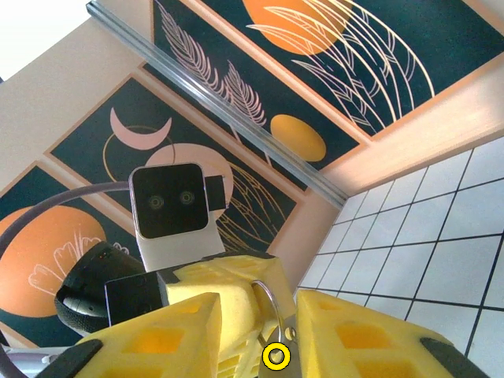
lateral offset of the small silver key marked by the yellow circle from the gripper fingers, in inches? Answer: right 0.3
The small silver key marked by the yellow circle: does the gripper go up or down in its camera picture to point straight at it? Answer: down
